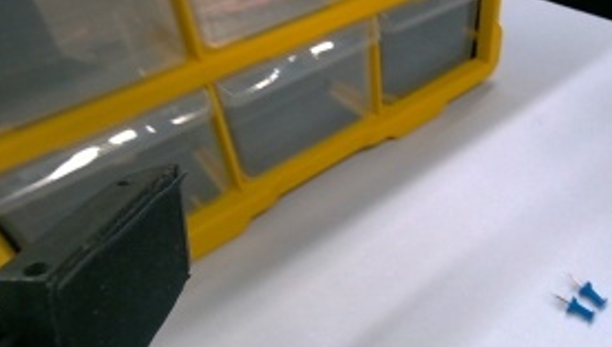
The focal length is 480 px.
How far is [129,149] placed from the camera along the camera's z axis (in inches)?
9.77

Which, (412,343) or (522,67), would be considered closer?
(412,343)

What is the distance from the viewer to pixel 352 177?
0.346m

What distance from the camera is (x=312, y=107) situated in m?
0.324

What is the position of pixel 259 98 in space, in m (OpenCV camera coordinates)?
(-0.028, -0.046, 0.295)

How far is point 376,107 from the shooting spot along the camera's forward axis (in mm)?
355

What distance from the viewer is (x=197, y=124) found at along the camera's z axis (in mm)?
263

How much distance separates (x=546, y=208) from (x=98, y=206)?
0.952ft

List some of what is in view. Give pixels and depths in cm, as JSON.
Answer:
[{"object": "pins", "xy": [593, 299], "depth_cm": 24.5}]

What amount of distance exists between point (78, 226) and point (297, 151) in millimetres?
263

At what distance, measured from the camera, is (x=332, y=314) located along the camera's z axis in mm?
266

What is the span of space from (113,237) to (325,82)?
0.857 ft

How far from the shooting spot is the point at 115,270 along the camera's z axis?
0.074 meters

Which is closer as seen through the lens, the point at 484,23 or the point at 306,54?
the point at 306,54

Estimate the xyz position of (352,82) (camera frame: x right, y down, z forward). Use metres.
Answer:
(0.033, -0.064, 0.335)

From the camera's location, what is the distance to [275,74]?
0.278 m

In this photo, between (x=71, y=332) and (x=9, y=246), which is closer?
(x=71, y=332)

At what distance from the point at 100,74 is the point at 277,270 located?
145mm
